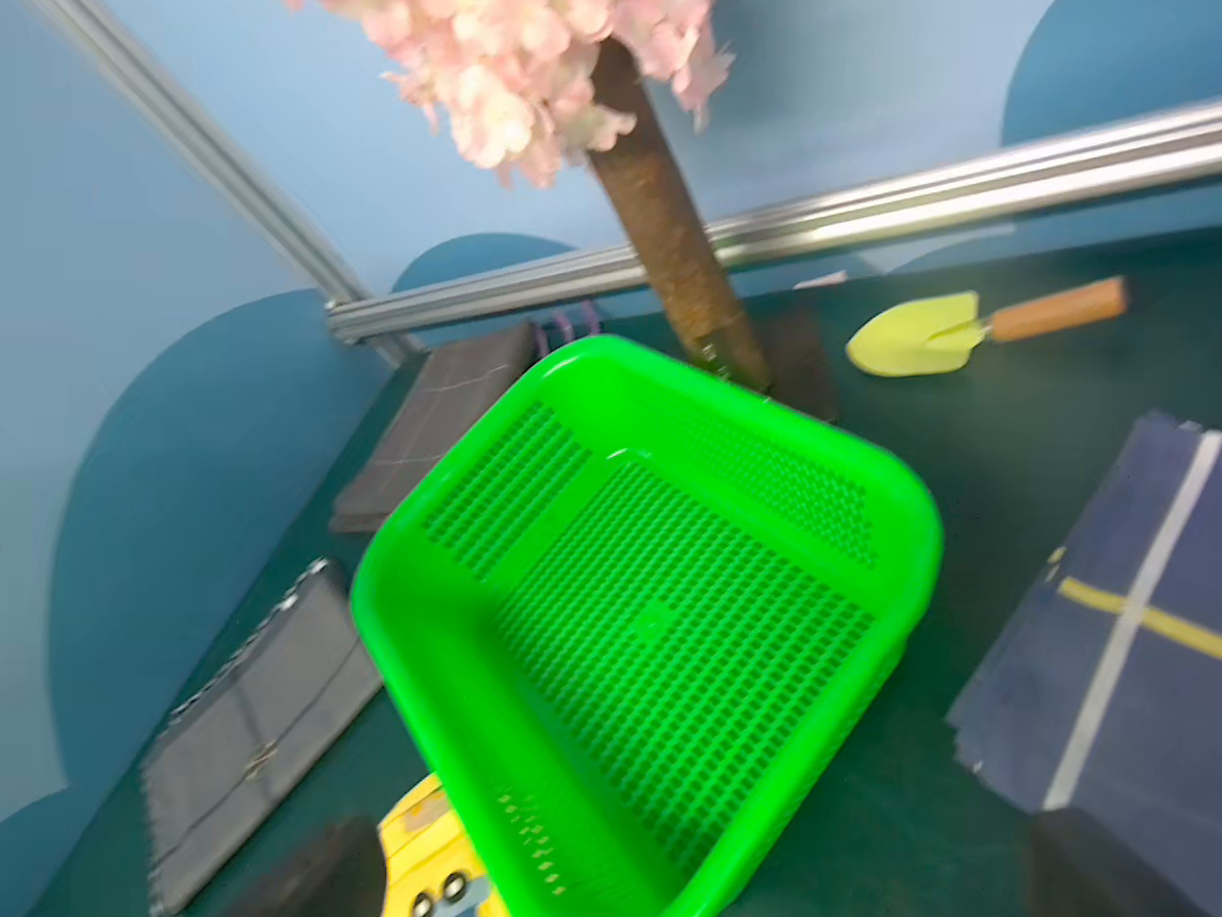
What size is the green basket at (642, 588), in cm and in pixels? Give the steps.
Physical size ~ 27.1 cm
Edge pixels: (472, 839), (771, 402)
Size in pixels = sqrt((771 - 472)**2 + (839 - 402)**2) = 529 px
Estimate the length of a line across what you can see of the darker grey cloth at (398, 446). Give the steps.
Physical size ~ 27.7 cm
Edge pixels: (332, 518), (511, 327)
Size in pixels = sqrt((511 - 332)**2 + (518 - 327)**2) = 262 px
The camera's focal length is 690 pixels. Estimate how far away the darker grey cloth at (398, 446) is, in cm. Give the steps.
Distance = focal length * physical size / size in pixels = 690 * 27.7 / 262 = 73.0 cm
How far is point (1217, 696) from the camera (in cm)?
31.7
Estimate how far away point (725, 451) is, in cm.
46.7
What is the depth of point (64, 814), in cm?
65.7
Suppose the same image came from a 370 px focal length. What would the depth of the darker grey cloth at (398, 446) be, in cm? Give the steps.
Distance = focal length * physical size / size in pixels = 370 * 27.7 / 262 = 39.1 cm
